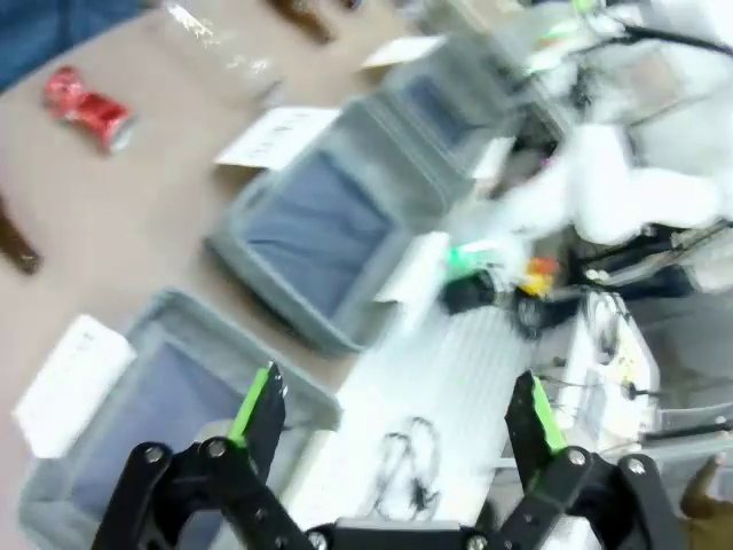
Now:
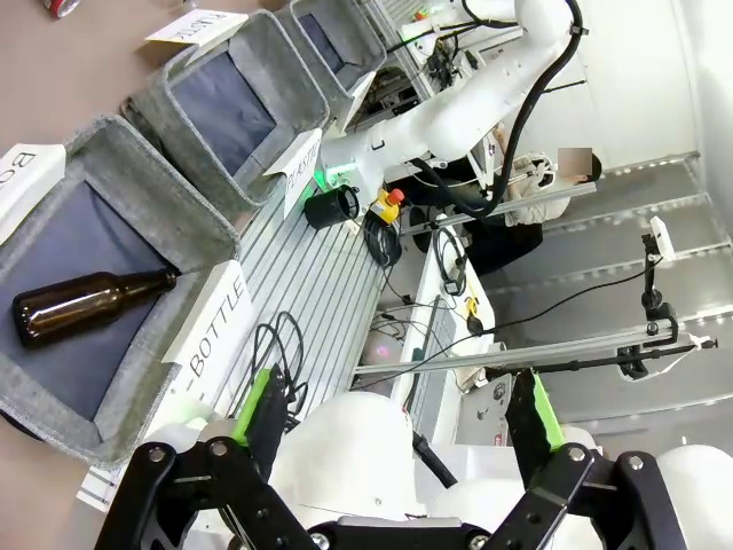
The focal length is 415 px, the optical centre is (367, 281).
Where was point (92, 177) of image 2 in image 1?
[174, 337]
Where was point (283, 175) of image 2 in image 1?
[395, 303]
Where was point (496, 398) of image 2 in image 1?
hidden
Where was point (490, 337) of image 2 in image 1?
[644, 399]
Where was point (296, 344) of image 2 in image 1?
[430, 448]
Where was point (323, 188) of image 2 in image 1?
[458, 269]
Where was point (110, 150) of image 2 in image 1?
[184, 315]
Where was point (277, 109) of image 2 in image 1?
[390, 208]
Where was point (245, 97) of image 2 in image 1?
[350, 200]
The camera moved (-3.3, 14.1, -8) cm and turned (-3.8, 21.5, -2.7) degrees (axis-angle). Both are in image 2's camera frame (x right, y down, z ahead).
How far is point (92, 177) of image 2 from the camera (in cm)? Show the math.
Match in image 1: (174, 337)
Lens distortion: too large to triangulate
Depth ≈ 39.1 cm
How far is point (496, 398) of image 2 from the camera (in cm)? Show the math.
Match in image 1: hidden, so can't triangulate
Depth ≈ 112.0 cm
